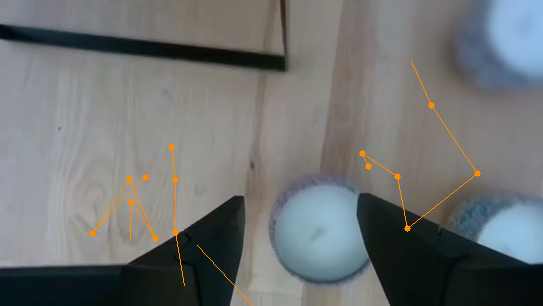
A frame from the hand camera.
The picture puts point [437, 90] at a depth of 17 centimetres.
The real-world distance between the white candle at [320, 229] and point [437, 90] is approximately 12 centimetres.
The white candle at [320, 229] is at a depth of 15 centimetres.
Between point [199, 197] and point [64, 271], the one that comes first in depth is point [64, 271].
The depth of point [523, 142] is 17 centimetres.
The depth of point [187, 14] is 18 centimetres.
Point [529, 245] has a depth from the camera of 14 centimetres.
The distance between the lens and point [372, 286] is 19 centimetres.
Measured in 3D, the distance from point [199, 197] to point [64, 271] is 16 centimetres.
